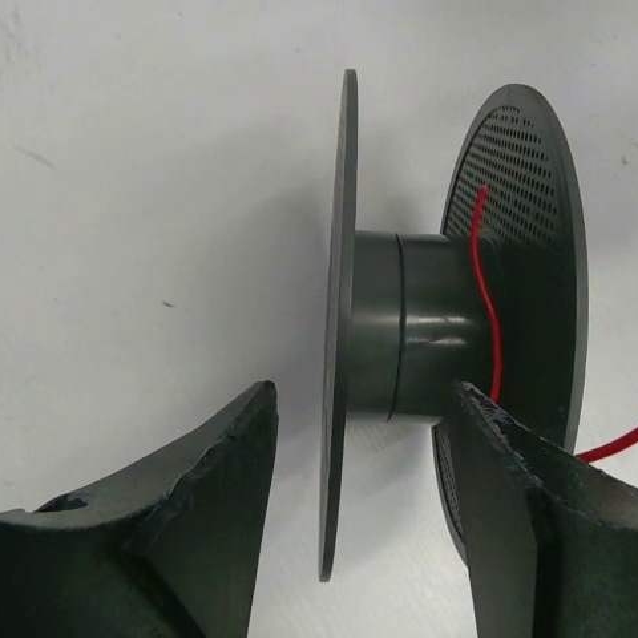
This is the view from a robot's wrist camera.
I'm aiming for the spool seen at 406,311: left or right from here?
right
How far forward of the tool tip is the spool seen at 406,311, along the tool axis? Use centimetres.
5.4
